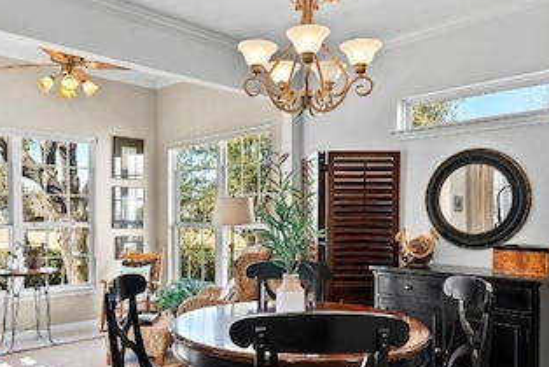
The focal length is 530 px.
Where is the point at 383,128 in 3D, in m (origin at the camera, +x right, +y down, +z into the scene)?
(0.84, -0.41, 4.29)

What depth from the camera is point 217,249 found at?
594 cm

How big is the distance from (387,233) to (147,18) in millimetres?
2346

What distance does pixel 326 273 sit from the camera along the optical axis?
10.5 ft

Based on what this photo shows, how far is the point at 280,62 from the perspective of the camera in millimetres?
2839

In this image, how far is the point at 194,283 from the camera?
503 cm

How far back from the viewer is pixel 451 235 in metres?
3.84

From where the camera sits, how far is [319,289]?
348 centimetres

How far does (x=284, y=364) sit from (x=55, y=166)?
469cm

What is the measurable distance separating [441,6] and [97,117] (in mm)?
3985

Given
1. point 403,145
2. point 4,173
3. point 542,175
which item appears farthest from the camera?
point 4,173

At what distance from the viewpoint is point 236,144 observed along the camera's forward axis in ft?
19.1

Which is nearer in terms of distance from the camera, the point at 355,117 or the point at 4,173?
the point at 355,117

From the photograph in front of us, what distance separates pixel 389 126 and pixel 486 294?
6.82ft

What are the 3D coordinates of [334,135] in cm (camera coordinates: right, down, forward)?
(50, -39, 459)

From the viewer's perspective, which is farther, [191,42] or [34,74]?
[34,74]

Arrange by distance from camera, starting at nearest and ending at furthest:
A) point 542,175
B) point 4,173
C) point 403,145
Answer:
point 542,175 < point 403,145 < point 4,173

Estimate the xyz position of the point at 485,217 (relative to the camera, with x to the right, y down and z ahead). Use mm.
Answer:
(1421, 247, 3716)

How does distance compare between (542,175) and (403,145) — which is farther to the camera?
(403,145)

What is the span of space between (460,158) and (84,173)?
416cm

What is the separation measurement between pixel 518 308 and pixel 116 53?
2966 millimetres

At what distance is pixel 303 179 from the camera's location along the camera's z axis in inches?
183

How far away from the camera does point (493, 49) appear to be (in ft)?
12.5
